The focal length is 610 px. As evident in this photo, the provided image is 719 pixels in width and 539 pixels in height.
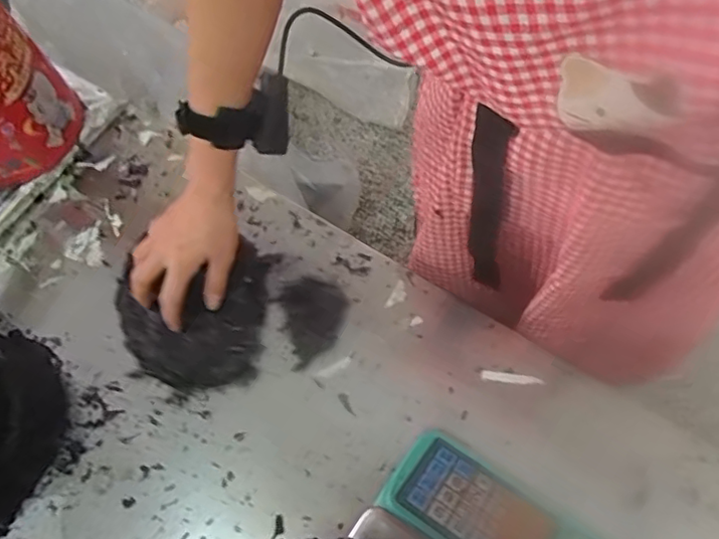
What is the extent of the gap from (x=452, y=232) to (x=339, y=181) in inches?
26.93

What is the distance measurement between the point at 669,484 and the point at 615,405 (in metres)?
0.081

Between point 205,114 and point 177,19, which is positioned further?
point 177,19

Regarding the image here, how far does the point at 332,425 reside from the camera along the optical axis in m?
0.569

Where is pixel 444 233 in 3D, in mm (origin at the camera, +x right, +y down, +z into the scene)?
(83, -34, 583)

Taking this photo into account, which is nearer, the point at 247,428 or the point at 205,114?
the point at 205,114

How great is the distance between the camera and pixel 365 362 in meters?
0.588

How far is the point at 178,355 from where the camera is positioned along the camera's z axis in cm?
57.6

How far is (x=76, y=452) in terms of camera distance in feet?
1.884

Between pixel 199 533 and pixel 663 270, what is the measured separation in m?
0.456

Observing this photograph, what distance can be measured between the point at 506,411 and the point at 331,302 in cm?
19.8

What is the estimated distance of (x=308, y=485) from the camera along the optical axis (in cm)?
54.9

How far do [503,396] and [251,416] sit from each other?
0.788ft

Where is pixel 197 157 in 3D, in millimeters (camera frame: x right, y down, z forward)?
(-137, -95, 522)

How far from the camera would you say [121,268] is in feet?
2.129

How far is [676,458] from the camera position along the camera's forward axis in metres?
0.538

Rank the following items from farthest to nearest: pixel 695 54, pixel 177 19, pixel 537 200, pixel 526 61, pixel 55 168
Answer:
pixel 177 19, pixel 55 168, pixel 537 200, pixel 526 61, pixel 695 54

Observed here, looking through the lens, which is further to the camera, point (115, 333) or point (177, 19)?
point (177, 19)

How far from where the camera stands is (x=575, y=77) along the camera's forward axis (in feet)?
0.959

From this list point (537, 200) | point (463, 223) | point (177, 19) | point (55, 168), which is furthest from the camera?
point (177, 19)

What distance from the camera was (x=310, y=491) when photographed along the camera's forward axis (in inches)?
21.52

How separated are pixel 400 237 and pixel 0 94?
885 millimetres

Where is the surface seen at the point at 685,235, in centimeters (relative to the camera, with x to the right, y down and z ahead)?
(23.8, -2.4, 43.7)
